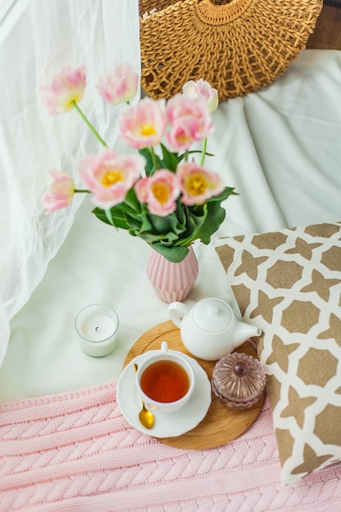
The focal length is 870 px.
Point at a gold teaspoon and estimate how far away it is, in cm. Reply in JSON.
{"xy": [145, 413], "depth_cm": 140.4}
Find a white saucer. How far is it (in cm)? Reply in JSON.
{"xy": [164, 418], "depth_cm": 140.3}
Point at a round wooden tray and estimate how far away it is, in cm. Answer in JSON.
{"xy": [216, 413], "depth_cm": 142.5}
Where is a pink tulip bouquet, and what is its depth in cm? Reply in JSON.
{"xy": [154, 168], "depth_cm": 125.2}
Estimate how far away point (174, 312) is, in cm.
147.1
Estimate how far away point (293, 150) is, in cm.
182.1
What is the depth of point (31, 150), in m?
1.442
